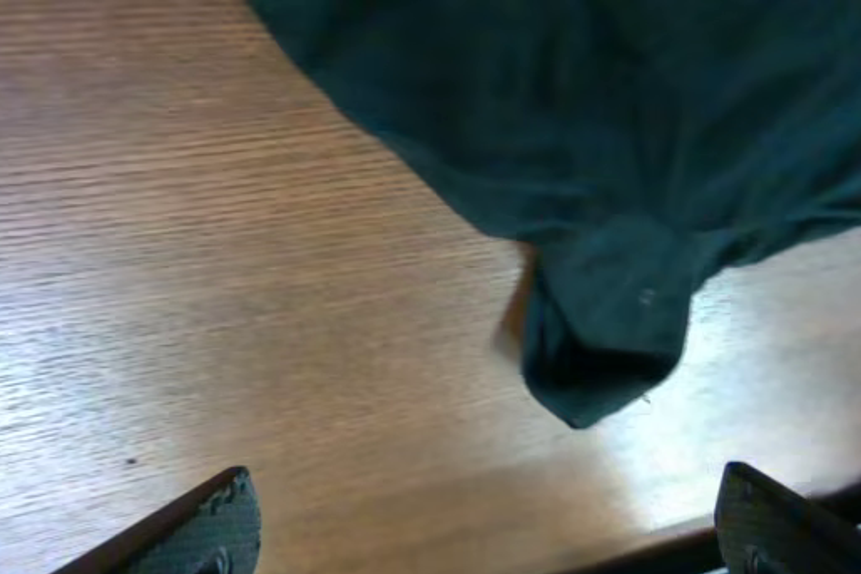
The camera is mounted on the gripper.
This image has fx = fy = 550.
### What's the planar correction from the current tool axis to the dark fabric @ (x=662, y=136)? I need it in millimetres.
55 mm right, 44 mm up

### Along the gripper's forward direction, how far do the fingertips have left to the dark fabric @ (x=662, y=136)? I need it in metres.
0.106 m

